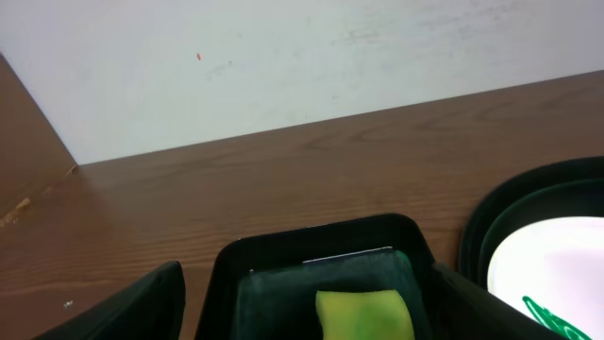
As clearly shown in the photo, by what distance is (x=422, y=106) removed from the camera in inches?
22.99

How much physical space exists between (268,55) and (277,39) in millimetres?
33

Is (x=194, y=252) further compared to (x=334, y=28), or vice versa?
(x=334, y=28)

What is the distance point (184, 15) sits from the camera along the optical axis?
20.30 inches

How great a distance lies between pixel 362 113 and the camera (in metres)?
0.607

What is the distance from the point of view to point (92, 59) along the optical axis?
21.97 inches

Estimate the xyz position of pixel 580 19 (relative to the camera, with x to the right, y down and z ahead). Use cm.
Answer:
(46.5, -25.5, 51.2)

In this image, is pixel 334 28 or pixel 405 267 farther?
pixel 334 28

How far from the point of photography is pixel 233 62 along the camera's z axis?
1.828 ft

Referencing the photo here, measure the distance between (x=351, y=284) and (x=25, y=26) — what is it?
0.683m

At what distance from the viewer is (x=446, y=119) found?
1.709 feet

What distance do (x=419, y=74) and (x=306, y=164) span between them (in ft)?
0.911

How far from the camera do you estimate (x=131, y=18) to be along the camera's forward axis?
0.519m

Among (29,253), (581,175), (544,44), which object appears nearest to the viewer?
(581,175)

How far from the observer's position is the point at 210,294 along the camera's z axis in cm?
27.4

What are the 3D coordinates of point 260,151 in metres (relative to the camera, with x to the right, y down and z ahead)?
(-0.080, -0.035, 0.564)

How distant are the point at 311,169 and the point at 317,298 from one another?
25.2cm

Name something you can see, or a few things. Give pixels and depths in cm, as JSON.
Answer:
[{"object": "sponge", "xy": [363, 316], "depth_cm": 22.6}]
